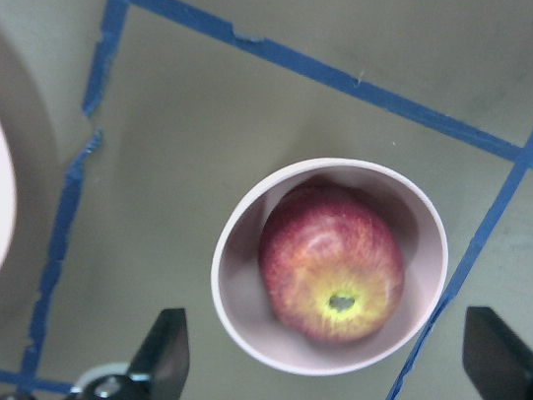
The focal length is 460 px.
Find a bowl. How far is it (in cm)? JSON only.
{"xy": [248, 319], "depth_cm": 24.5}
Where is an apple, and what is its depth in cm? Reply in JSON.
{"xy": [329, 255], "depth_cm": 20.9}
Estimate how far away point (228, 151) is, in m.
0.25
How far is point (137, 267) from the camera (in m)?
0.27
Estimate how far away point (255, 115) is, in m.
0.25
